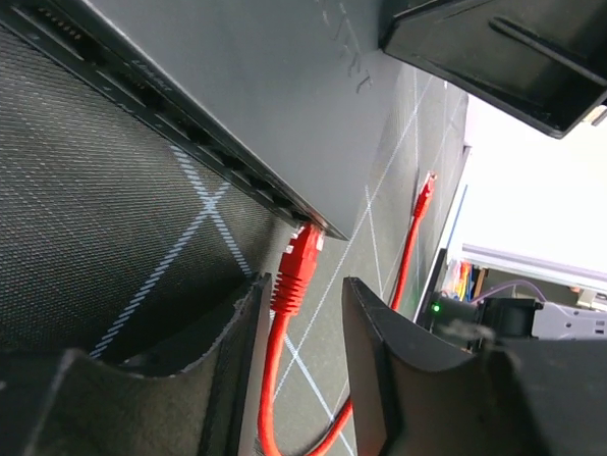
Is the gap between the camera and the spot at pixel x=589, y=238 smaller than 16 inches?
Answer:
No
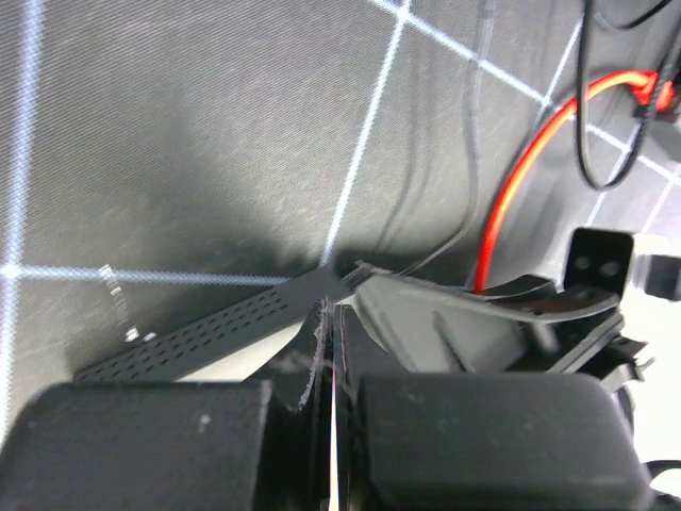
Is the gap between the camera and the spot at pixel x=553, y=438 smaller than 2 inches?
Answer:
Yes
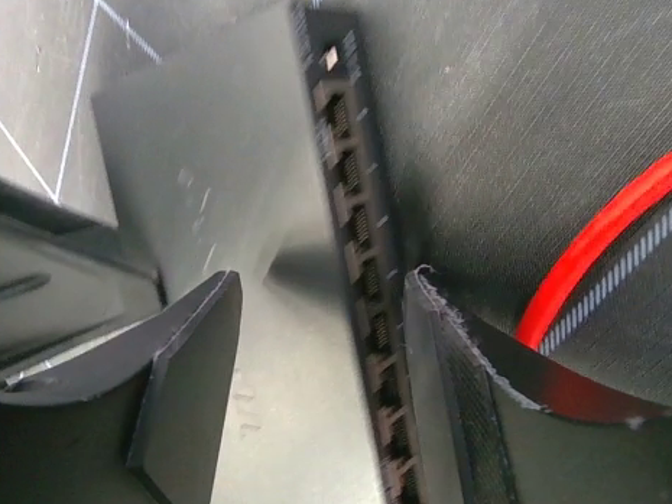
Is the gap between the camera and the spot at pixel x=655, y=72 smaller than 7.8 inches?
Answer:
Yes
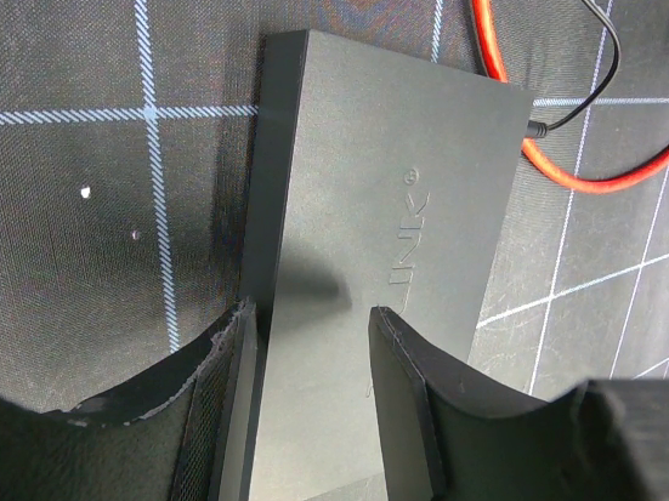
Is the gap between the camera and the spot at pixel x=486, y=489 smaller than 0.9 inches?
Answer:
No
